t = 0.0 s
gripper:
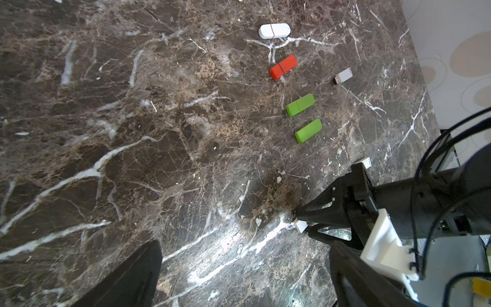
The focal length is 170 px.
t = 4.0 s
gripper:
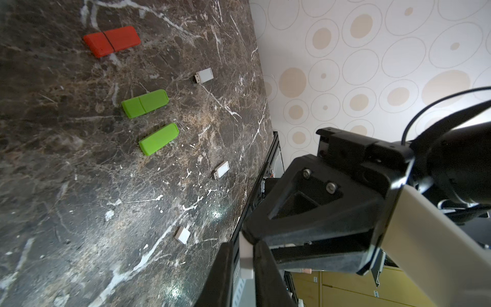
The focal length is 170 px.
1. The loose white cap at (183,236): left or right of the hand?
left
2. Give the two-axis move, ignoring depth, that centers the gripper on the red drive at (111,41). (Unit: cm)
13.0 cm to the left, then 10.4 cm up
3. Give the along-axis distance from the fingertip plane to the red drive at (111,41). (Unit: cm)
13.6 cm
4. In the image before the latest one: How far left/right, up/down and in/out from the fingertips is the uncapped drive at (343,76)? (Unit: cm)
19.2 cm to the right, then 6.4 cm up, then 29.4 cm forward
